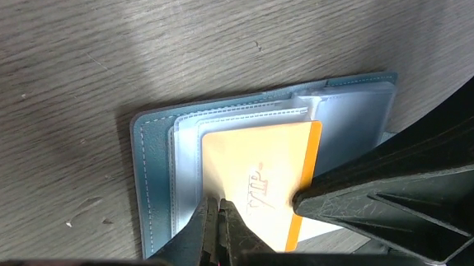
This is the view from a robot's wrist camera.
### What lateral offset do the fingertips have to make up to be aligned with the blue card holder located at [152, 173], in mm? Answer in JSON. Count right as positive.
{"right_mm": -25}

